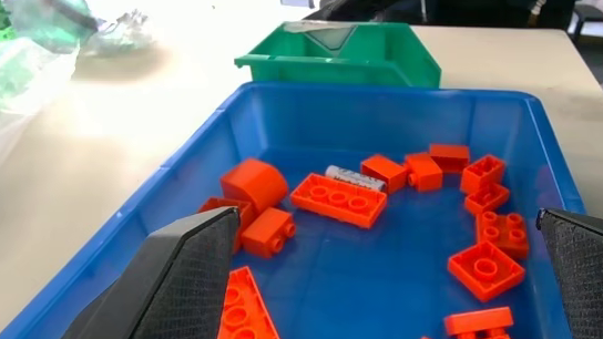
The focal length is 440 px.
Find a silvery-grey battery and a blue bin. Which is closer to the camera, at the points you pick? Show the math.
Silvery-grey battery: pixel (338, 173), depth ≈ 32.4 cm
Blue bin: pixel (353, 295), depth ≈ 24.8 cm
Depths: 24.8 < 32.4
Closer to the camera: blue bin
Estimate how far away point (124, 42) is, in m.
0.602
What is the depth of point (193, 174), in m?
0.279
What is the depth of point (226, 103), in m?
0.332
